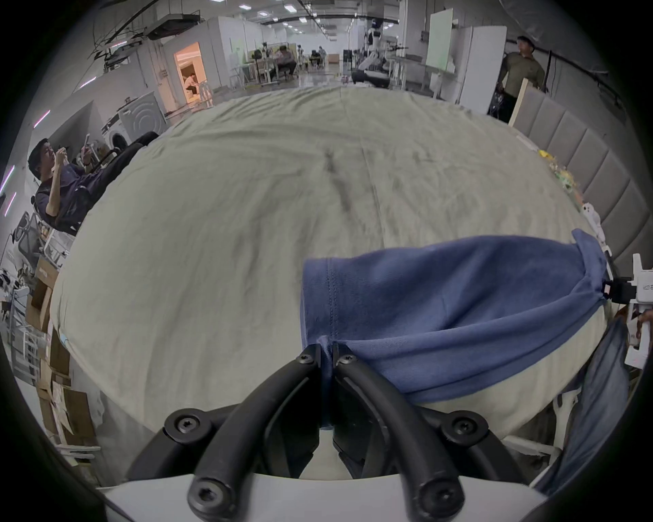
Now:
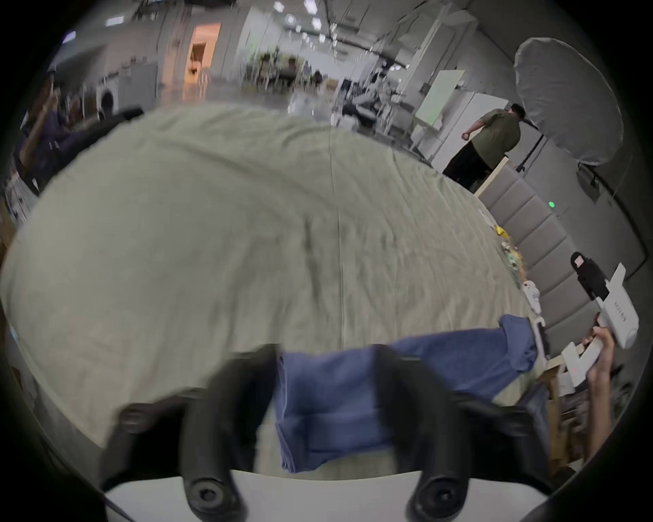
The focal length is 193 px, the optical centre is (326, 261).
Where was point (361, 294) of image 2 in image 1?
[400, 204]
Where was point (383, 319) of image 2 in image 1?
[434, 228]
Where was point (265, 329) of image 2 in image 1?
[292, 245]
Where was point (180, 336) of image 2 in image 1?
[206, 273]
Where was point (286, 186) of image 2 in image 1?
[302, 134]
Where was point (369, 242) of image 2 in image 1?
[400, 159]
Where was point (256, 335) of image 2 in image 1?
[283, 253]
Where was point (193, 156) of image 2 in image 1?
[212, 141]
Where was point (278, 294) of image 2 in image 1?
[304, 214]
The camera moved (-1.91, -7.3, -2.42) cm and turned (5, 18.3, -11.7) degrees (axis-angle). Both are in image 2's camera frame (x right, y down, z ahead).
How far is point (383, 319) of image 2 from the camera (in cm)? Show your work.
Same point in image 1: (434, 228)
Lens distortion: too large to triangulate
Depth by eye ≈ 22.6 cm
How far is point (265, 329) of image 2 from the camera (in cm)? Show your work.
Same point in image 1: (292, 245)
Lens distortion: small
With the camera's turn undone = (292, 245) rotated by (-5, -18.3, 11.7) degrees = (226, 247)
Disparity in y = 247 - 329 = -82 px
Pixels from centre = 247 - 261 = -14 px
Depth = (focal length × move down - pixels from centre × move ahead) / disparity = (193 × (-7.3) - (-14) × (-2.42)) / (-82) = (-1408.9 - 33.88) / (-82) = -1442.78 / (-82) = 17.6 cm
